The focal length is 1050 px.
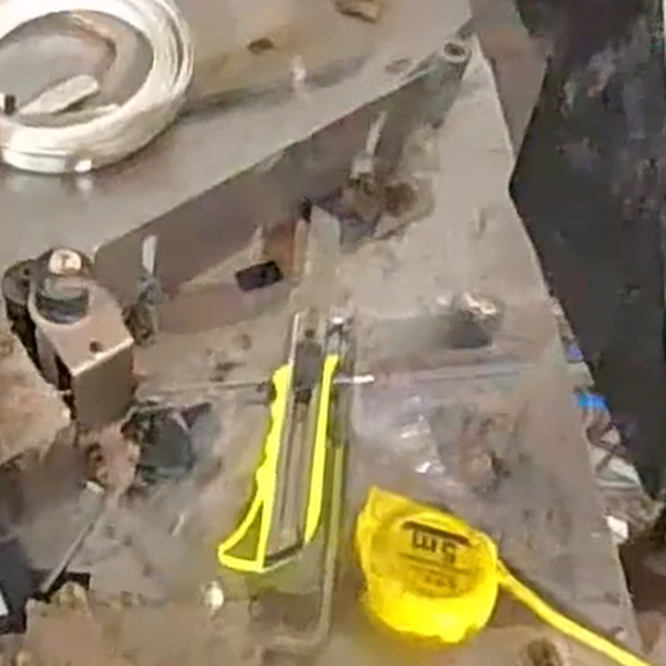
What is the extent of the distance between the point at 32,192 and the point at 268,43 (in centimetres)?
19.7

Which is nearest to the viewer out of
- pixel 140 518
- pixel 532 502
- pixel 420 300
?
pixel 140 518

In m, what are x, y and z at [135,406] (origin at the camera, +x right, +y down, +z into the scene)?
(-0.110, 0.041, 0.577)

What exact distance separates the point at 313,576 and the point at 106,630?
0.12 metres

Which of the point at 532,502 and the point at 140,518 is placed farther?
the point at 532,502

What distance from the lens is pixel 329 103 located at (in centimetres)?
73.3

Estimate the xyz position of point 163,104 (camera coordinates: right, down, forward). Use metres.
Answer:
(-0.112, -0.150, 0.676)

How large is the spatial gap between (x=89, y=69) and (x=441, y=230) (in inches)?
10.47

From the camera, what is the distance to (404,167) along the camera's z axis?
70.7cm

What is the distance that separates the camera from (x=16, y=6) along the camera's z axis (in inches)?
27.43

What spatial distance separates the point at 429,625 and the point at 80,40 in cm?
45.5

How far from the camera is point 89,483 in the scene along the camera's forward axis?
557 millimetres

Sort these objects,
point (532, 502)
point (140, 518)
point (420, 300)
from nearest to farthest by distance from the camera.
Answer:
point (140, 518), point (532, 502), point (420, 300)

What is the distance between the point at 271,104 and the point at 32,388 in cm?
31.7

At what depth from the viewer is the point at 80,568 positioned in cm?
53.4

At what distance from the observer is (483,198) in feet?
2.31

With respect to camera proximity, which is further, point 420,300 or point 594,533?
point 420,300

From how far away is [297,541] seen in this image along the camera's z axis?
0.55m

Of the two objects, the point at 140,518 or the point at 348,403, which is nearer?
the point at 140,518

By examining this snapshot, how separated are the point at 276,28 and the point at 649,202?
34.0cm

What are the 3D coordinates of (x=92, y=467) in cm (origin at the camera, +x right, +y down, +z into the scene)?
(-13.0, 7.3, 56.1)

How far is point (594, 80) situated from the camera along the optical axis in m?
0.51

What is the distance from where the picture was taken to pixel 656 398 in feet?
1.58
